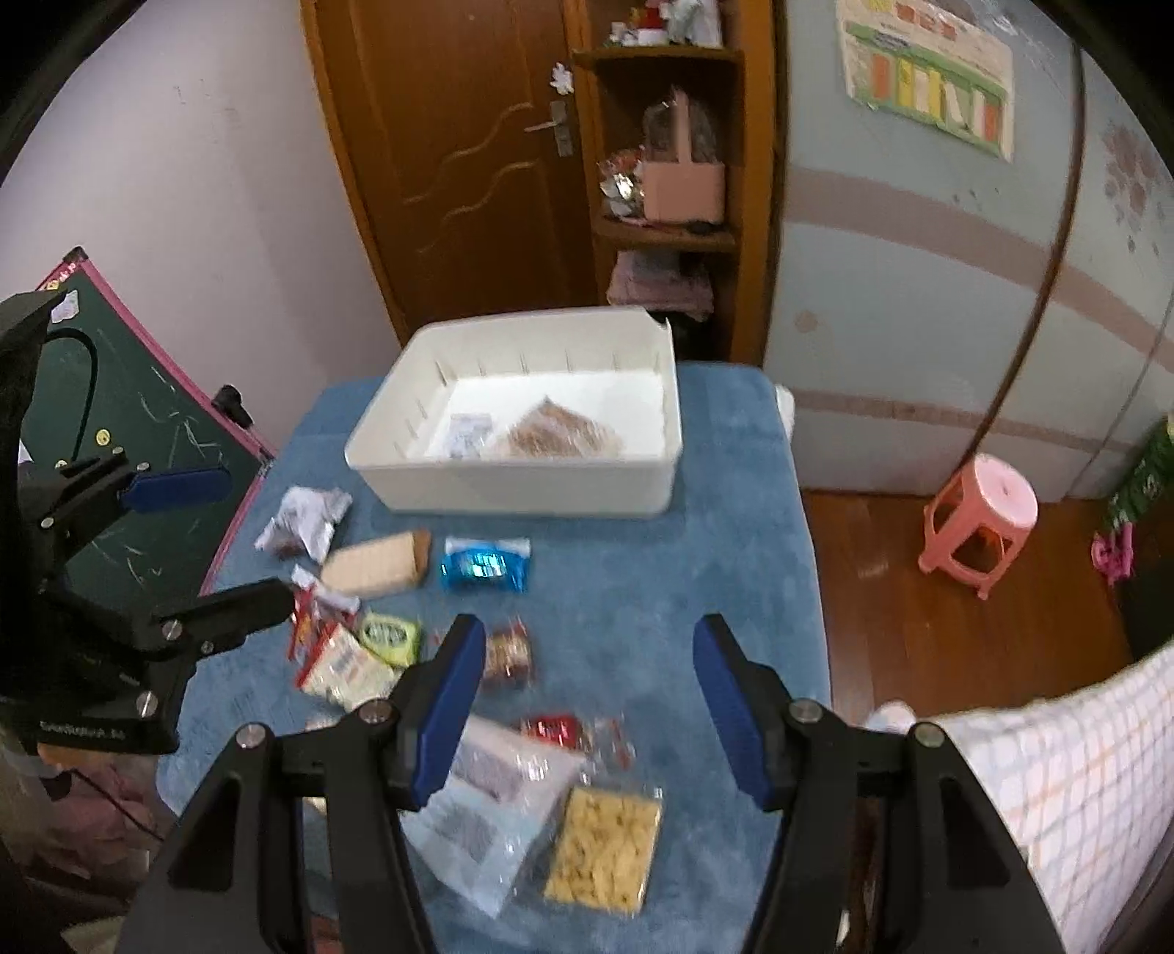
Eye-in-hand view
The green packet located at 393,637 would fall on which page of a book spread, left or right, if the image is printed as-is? left
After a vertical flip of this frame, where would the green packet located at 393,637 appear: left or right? left
